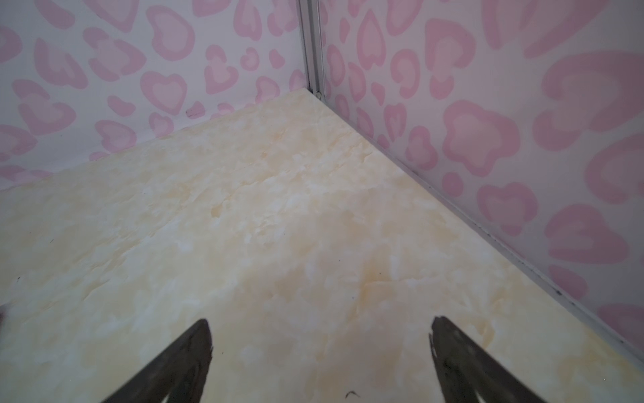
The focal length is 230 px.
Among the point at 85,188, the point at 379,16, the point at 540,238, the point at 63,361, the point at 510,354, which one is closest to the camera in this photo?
the point at 510,354

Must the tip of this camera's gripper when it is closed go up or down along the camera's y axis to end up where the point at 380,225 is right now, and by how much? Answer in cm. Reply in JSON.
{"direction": "up", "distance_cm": 2.6}

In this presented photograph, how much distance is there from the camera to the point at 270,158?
34.9 centimetres

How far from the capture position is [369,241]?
239 millimetres

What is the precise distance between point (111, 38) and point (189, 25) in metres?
0.12

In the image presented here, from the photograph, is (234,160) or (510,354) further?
(234,160)

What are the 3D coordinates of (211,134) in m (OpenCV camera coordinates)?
(-0.198, -0.115, 0.411)

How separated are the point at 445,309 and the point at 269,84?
1.637ft

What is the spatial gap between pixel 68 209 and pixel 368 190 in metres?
0.42

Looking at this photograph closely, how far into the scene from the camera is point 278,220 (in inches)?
10.59

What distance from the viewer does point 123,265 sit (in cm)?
25.0

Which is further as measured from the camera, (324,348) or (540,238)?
(540,238)

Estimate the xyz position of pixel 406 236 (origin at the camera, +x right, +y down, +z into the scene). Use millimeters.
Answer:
(90, 34, 237)

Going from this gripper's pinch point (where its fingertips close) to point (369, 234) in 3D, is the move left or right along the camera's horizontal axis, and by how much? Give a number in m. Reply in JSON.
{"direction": "right", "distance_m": 0.055}

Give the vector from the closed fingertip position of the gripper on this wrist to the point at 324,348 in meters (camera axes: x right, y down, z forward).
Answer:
(0.005, 0.060, 0.086)

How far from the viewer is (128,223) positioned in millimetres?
290

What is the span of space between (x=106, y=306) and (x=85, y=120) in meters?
0.34

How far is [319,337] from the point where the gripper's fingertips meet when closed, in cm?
10.7

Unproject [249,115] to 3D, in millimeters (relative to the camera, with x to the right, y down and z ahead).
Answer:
(-139, -159, 442)

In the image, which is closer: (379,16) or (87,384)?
(87,384)

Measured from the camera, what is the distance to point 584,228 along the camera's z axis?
0.646 ft

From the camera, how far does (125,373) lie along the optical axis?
18.3cm

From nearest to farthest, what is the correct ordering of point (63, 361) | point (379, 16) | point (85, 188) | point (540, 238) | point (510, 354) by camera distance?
point (510, 354), point (63, 361), point (540, 238), point (379, 16), point (85, 188)

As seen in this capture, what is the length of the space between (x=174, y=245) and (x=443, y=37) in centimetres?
37.6

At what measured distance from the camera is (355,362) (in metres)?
0.17

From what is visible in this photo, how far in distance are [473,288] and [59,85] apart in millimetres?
616

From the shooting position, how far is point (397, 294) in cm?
20.1
